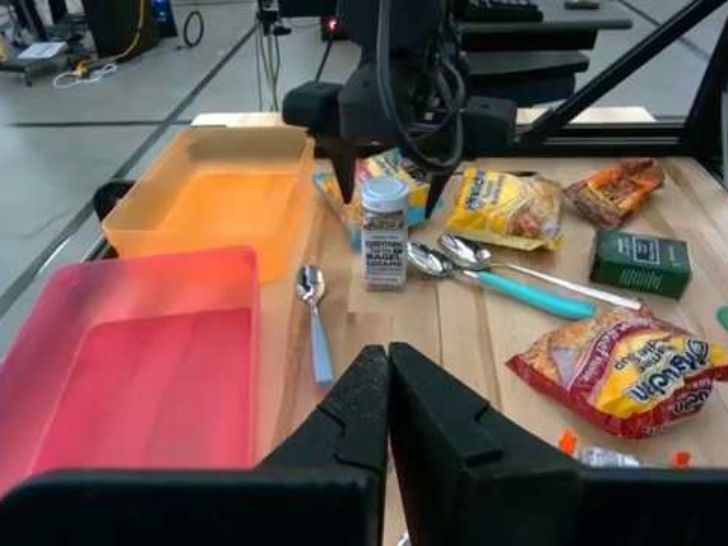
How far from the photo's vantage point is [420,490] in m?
0.076

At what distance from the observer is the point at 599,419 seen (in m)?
0.352

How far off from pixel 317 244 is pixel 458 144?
243 millimetres

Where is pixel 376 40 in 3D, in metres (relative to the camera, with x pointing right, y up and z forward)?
(0.008, 0.144, 0.305)

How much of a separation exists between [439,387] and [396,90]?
28.1 cm

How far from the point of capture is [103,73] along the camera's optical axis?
13.402 ft

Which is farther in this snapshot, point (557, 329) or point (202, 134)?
point (202, 134)

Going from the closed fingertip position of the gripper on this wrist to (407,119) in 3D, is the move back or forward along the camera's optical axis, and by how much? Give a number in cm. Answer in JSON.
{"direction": "forward", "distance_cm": 22.5}

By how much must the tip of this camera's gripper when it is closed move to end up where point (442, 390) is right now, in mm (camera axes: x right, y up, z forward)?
(8, 1, -29)

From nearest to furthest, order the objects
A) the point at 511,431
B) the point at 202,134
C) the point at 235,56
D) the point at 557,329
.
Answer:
the point at 511,431 → the point at 557,329 → the point at 202,134 → the point at 235,56

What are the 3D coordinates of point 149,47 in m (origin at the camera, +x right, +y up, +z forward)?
(-2.005, 2.103, 4.480)

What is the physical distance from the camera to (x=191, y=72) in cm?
401.1

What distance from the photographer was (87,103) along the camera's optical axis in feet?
11.711

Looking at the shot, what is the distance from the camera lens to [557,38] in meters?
1.077

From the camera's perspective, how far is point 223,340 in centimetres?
45.0

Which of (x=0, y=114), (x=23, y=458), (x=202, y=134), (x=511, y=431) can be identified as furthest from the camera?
(x=0, y=114)

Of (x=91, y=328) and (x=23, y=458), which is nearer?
(x=23, y=458)

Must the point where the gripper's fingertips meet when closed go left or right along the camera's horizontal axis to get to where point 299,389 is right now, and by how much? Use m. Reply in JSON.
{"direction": "left", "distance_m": 0.058}

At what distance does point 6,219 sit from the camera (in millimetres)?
2389

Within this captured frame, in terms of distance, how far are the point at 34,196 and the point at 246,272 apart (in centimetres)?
270.9

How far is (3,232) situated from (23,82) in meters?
2.485

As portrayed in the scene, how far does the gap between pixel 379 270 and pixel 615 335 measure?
20.8cm

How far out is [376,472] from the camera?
2.38 inches

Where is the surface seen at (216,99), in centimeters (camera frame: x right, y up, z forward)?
(-107.2, 125.6, 350.7)

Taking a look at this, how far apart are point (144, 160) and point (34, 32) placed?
9.049 feet

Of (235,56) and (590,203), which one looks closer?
(590,203)

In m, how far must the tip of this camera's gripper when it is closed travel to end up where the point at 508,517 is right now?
0.064
